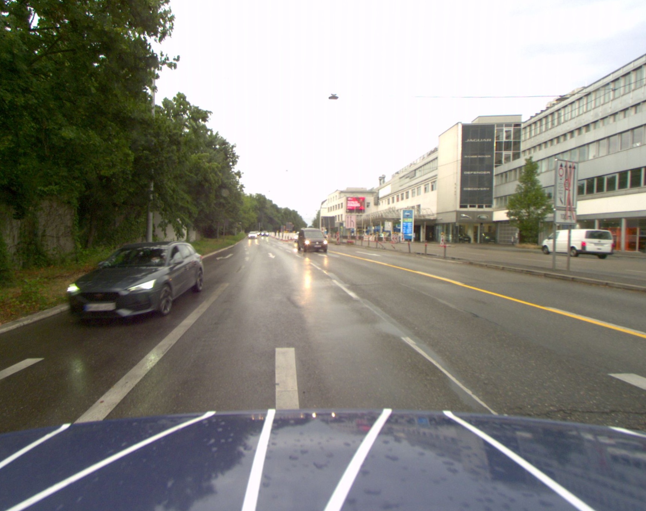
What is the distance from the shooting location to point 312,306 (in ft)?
25.6

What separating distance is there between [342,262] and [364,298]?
30.6 ft

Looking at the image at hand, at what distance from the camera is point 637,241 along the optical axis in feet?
112

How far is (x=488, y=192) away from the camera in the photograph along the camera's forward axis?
57438mm

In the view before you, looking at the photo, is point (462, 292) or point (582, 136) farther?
point (582, 136)

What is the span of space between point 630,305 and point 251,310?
793 centimetres

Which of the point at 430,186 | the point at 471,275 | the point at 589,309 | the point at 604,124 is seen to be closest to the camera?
the point at 589,309

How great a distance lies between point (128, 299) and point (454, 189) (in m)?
59.2

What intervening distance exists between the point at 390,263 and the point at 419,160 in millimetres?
64977

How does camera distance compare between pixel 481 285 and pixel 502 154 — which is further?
pixel 502 154

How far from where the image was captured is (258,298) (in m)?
8.67

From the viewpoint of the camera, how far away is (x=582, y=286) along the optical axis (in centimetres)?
1076

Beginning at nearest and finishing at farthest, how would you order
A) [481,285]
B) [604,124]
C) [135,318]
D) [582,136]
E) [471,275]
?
[135,318] < [481,285] < [471,275] < [582,136] < [604,124]

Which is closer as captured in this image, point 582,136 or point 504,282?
point 504,282

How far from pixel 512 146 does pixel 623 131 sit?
936 inches

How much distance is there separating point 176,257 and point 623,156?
40.4 m

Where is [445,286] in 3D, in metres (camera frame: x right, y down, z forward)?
(3.40, 0.86, 10.58)

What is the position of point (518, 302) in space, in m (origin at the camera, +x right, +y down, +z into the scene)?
(4.24, 1.01, 8.46)

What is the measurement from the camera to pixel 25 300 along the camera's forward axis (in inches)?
269

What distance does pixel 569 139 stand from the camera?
40.9m

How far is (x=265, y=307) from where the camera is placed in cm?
767

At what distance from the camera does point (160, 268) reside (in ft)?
25.2

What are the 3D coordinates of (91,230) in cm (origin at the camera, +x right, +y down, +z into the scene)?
(-1102, -117, 1474)
